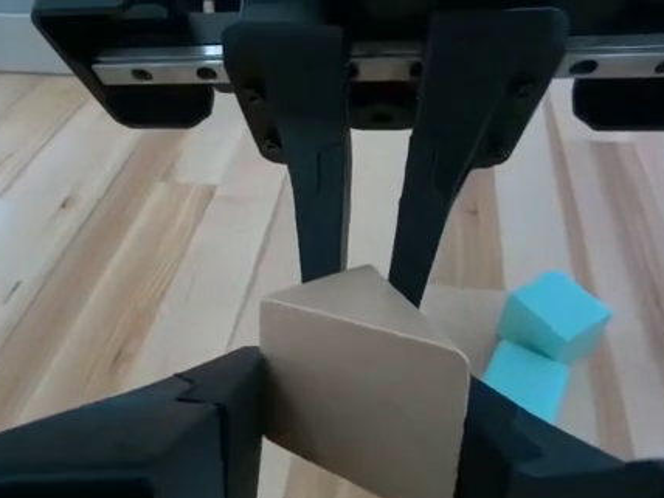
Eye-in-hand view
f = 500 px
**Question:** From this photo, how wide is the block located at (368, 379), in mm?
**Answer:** 38 mm

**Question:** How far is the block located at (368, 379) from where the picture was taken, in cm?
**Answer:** 8.1 cm

